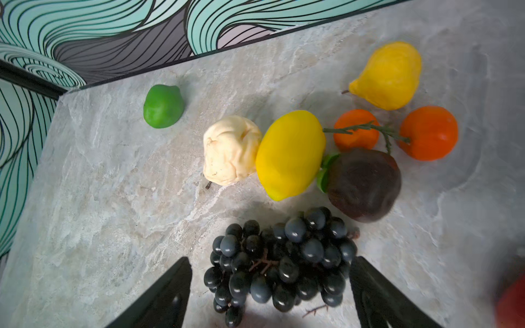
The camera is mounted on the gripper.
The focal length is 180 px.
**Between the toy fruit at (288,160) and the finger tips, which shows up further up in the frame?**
The toy fruit at (288,160)

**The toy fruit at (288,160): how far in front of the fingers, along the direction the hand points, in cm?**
9.2 cm

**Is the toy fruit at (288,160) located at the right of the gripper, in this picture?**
Yes

